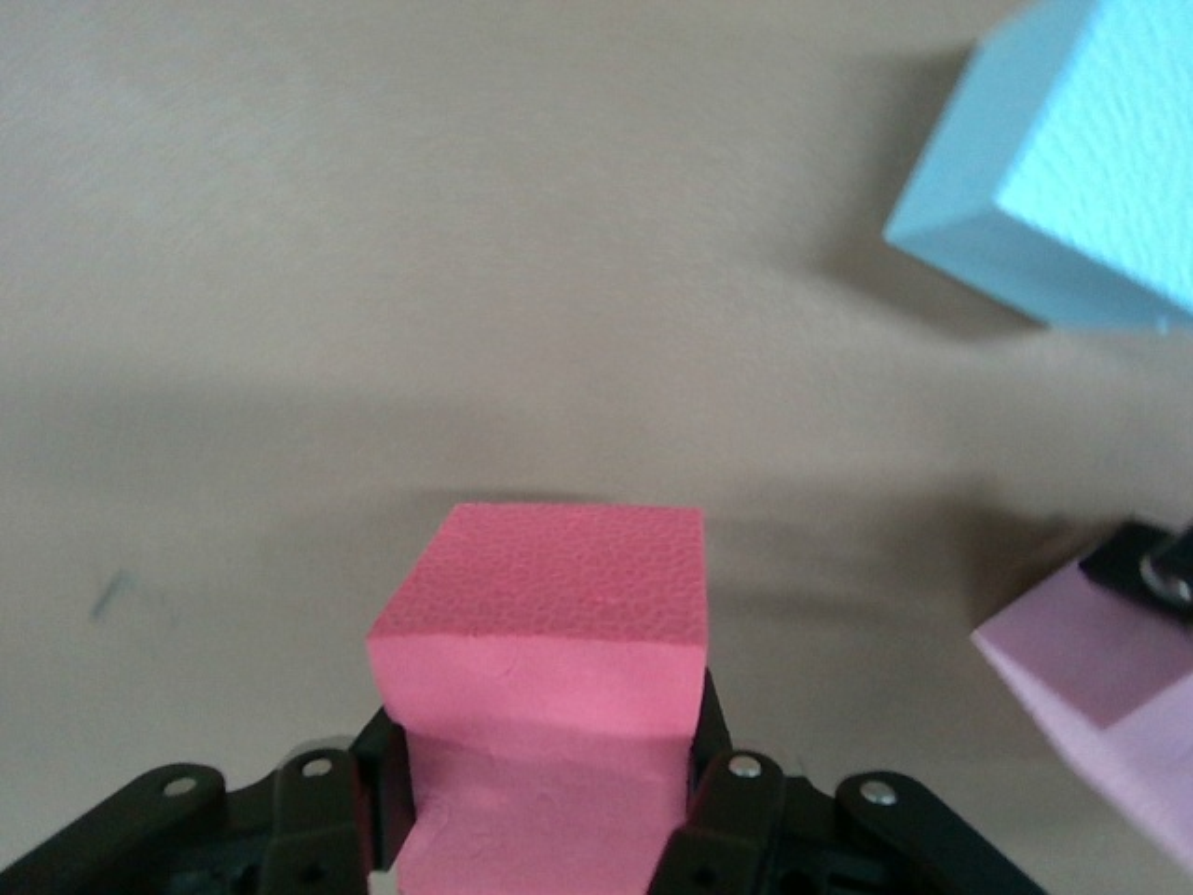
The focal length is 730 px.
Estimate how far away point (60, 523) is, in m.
0.219
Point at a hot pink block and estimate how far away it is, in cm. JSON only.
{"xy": [541, 644], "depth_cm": 11.8}
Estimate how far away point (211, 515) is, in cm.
21.8
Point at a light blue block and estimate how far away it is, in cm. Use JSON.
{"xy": [1050, 191], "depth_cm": 15.5}
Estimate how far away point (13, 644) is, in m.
0.226
